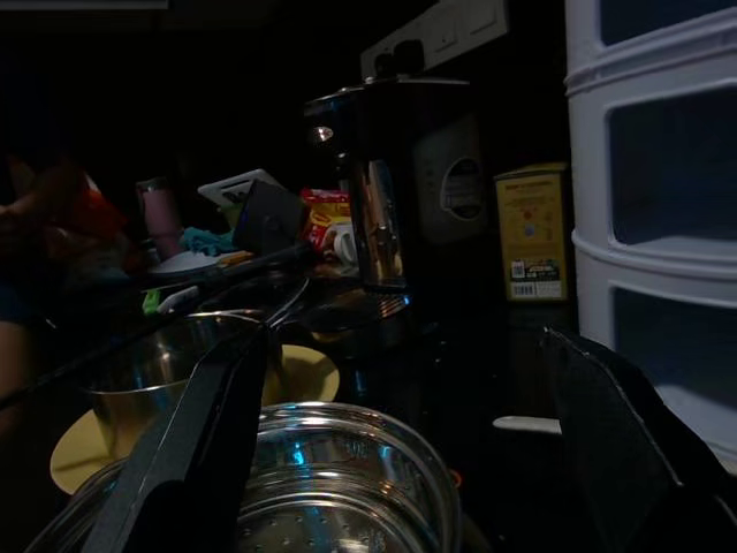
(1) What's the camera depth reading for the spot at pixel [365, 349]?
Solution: roughly 454 millimeters
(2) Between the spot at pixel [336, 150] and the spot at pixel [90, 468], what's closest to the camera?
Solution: the spot at pixel [90, 468]
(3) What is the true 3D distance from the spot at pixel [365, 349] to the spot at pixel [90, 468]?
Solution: roughly 240 millimeters
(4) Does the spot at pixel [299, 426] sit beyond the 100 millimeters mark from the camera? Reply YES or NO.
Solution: YES
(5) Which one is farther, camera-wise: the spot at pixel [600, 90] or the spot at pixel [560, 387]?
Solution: the spot at pixel [600, 90]
